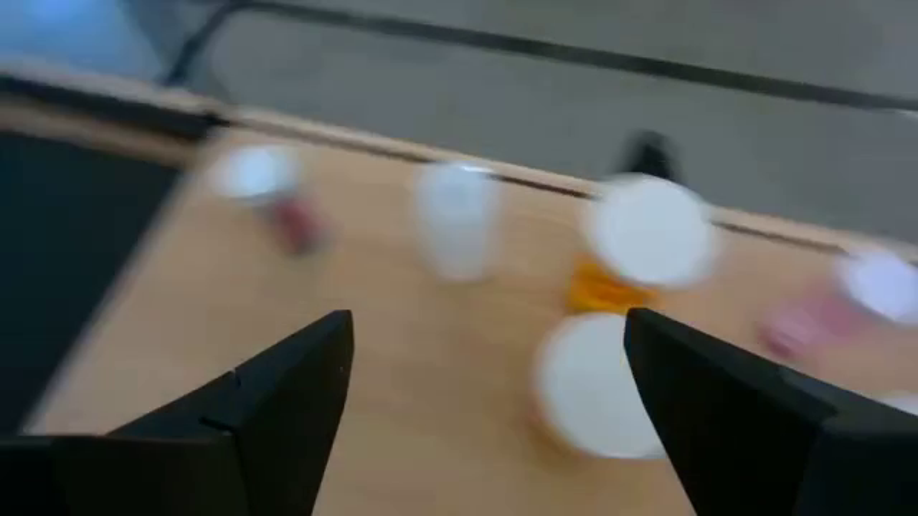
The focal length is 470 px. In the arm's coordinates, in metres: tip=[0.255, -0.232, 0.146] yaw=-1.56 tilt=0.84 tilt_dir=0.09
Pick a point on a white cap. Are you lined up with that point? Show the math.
White cap: at (597, 416)
Where the gripper would land if lowered vertically: (502, 411)
Error right in the image ≈ 0.028 m
Error up in the image ≈ -0.011 m
Image right, in the arm's axes = (cos(yaw), sin(yaw)) = (cos(-1.56), sin(-1.56)) = (0.011, -1.000)
Image up, in the arm's axes = (-sin(yaw), cos(yaw)) = (1.000, 0.011)
Move = error right · image right + error up · image up = 0.028 · (0.011, -1.000) + (-0.011) · (1.000, 0.011) = (-0.011, -0.028) m
New position = tip + move = (0.255, -0.232) + (-0.011, -0.028) = (0.244, -0.260) m
Distance to move = √((-0.011)² + (-0.028)²) = 0.030 m
Lined up (within 0.02 m)? 0.030 ≥ 0.02, so no
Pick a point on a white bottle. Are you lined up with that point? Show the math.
White bottle: at (456, 192)
Where the gripper would land if lowered vertically: (502, 411)
Error right in the image ≈ -0.015 m
Error up in the image ≈ 0.074 m
Image right, in the arm's axes = (cos(yaw), sin(yaw)) = (cos(-1.56), sin(-1.56)) = (0.011, -1.000)
Image up, in the arm's axes = (-sin(yaw), cos(yaw)) = (1.000, 0.011)
Move = error right · image right + error up · image up = -0.015 · (0.011, -1.000) + 0.074 · (1.000, 0.011) = (0.074, 0.016) m
New position = tip + move = (0.255, -0.232) + (0.074, 0.016) = (0.329, -0.216) m
Distance to move = √(0.074² + 0.016²) = 0.076 m
Lined up (within 0.02 m)? 0.076 ≥ 0.02, so no
